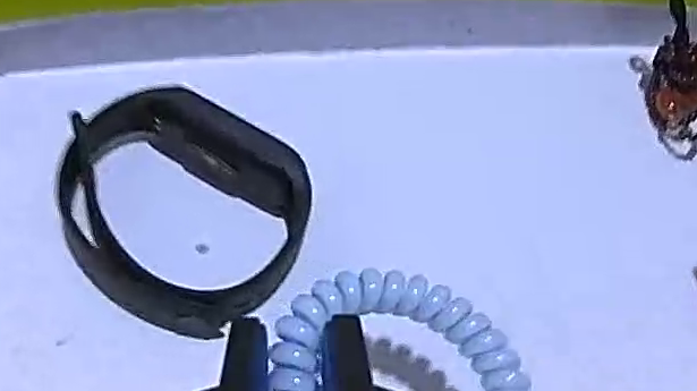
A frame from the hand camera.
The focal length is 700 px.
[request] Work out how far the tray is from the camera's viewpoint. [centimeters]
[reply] About 21.0 cm.
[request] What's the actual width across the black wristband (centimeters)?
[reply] About 6.4 cm.
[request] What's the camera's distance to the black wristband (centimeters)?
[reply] About 17.8 cm.
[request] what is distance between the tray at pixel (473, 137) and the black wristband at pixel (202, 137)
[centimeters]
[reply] About 8.5 cm.
